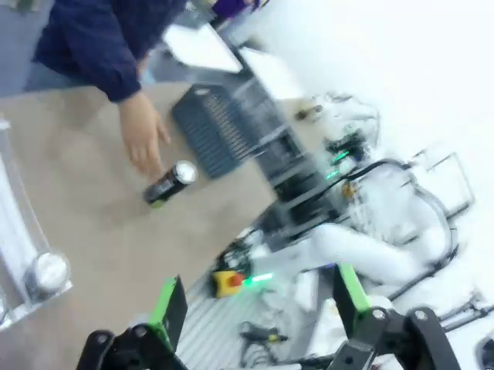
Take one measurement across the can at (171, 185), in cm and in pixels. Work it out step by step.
Real size ~ 4.9 cm
Edges: (163, 176), (177, 192)
Size in the image = sqrt((177 - 163)**2 + (192 - 176)**2) = 21 px
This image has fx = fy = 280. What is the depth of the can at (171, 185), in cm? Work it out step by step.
Depth = focal length * real size / size in the image = 280 * 4.9 / 21 = 65.3 cm
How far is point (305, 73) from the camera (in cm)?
406.6
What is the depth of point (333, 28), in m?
3.596
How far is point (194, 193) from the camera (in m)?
0.807
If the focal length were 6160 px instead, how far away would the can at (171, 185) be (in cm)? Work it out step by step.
Depth = focal length * real size / size in the image = 6160 * 4.9 / 21 = 1437.3 cm
